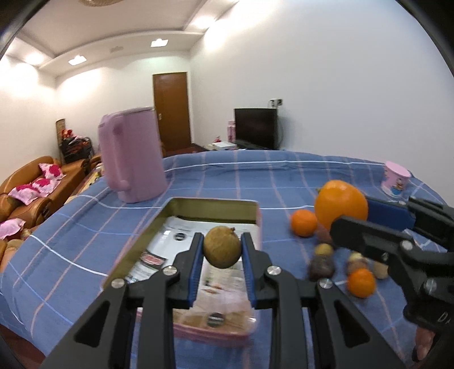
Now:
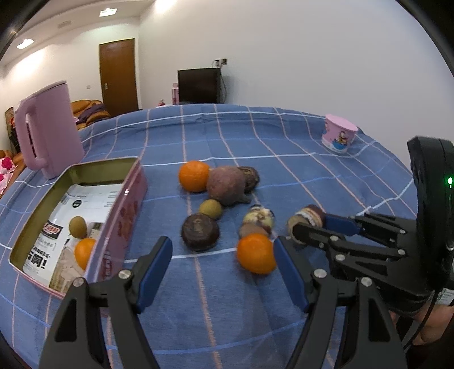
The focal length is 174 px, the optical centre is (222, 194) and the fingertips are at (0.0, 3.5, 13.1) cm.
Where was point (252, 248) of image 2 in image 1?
[361, 279]
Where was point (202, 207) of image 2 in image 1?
[318, 249]
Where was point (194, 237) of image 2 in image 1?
[323, 273]
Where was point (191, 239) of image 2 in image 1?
[320, 275]
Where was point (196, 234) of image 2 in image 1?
[323, 271]
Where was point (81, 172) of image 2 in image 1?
[182, 205]
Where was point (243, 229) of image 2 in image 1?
[350, 266]
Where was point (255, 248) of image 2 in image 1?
[363, 278]
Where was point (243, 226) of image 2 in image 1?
[349, 264]
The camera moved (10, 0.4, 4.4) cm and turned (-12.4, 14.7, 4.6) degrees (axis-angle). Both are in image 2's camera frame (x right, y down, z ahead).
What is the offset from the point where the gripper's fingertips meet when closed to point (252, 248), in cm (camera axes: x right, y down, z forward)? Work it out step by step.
Same point in image 1: (361, 279)
Lens distortion: too large to triangulate
Depth ≈ 14.0 cm
Right of the camera ≈ 2.6 cm
Down from the camera ≈ 4.6 cm
From the fingertips = (right, down, depth) - fingertips = (2.6, 4.6, 14.0) - (0.0, 3.5, 13.1) = (2.6, 1.1, 0.9) cm
Between the fingers? maybe
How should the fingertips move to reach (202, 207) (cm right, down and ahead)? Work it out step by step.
Same point in image 1: (318, 249)
Lens distortion: too large to triangulate
Depth ≈ 19.0 cm
Right of the camera = (x - centre x) × depth / focal length = (202 - 222) × 19.0 / 174 = -2.2 cm
Down from the camera = (y - centre y) × depth / focal length = (207 - 194) × 19.0 / 174 = 1.4 cm
From the fingertips = (right, down, depth) - fingertips = (-2.2, 1.4, 19.0) - (0.0, 3.5, 13.1) = (-2.2, -2.1, 5.9) cm
Between the fingers? no
